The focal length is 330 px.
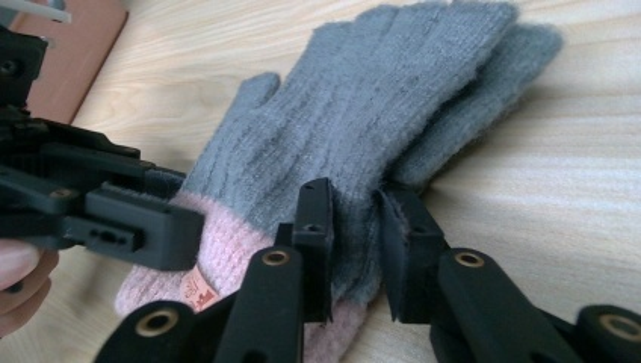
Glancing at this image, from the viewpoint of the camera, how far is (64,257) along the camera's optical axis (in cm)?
24.2

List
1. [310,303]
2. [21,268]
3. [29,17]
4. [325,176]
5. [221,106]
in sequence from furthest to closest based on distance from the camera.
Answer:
1. [29,17]
2. [221,106]
3. [21,268]
4. [325,176]
5. [310,303]

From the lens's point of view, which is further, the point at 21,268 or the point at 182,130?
the point at 182,130

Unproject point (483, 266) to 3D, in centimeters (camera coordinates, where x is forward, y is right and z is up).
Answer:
(6.2, 3.1, -1.6)

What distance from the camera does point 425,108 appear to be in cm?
8.7

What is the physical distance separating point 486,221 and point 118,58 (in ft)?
1.264

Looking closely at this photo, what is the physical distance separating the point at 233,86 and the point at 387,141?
5.62 inches

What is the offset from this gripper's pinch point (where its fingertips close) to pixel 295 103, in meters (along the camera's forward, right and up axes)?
(0.017, -0.018, 0.037)

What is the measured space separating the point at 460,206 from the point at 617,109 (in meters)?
0.050

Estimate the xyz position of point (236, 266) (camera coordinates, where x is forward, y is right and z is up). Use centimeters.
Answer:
(9.7, -2.5, -2.5)

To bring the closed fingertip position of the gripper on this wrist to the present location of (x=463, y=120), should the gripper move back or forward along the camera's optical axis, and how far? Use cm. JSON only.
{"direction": "back", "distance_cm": 2.3}

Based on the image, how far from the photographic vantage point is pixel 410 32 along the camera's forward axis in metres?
0.102

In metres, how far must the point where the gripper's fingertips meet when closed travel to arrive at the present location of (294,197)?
0.019

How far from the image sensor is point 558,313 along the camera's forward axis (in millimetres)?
82

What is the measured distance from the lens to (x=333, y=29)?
0.468 feet

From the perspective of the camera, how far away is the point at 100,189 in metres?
0.116

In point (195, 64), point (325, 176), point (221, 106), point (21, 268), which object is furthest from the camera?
point (195, 64)

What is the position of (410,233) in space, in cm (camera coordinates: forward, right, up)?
(6.8, 1.9, -1.1)

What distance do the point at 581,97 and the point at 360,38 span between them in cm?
7.4

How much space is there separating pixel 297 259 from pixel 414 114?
50 millimetres

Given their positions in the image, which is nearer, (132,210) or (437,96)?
(437,96)

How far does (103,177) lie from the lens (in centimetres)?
15.5

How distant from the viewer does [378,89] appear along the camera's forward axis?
99mm

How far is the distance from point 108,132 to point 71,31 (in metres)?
0.136

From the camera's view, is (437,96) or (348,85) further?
(348,85)

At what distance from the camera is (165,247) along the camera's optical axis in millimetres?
113

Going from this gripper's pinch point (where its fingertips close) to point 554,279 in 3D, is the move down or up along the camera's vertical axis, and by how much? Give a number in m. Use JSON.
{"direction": "down", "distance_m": 0.019}
